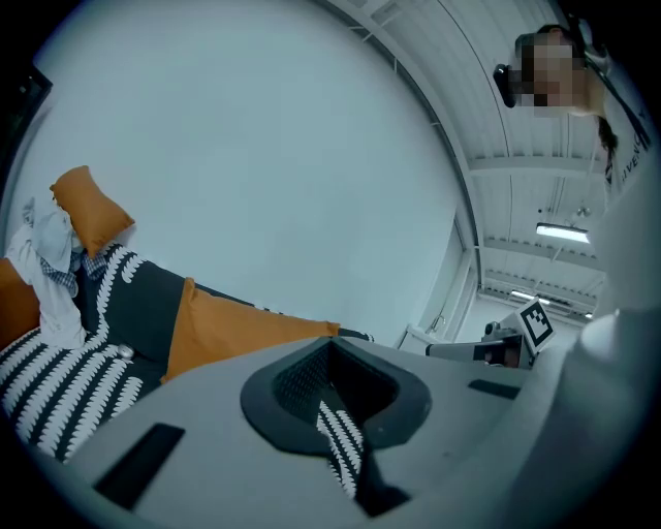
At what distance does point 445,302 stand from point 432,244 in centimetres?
199.0

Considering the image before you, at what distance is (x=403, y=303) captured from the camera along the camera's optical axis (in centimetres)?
115.5

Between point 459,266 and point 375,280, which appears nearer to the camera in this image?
point 375,280

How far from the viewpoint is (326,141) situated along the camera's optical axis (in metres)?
0.61

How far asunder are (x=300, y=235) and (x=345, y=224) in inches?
9.30

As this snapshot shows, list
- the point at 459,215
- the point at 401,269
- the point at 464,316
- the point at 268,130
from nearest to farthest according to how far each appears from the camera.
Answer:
the point at 268,130, the point at 401,269, the point at 459,215, the point at 464,316

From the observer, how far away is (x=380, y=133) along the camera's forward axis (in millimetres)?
761

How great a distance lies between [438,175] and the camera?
1214 mm

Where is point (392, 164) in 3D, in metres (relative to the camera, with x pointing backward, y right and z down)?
(-0.850, 0.409, -0.619)

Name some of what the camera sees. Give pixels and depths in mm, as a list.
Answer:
- cushion (232, 331): 296 mm

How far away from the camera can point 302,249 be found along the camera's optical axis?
0.64 metres

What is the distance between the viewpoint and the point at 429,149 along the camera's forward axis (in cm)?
108.6

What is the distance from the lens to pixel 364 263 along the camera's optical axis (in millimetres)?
837

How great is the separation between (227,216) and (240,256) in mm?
148

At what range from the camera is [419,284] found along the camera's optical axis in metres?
1.26

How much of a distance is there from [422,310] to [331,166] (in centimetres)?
156.2

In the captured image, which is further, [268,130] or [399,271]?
[399,271]

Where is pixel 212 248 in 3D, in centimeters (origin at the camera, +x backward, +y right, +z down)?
(-45.5, -39.4, -4.7)
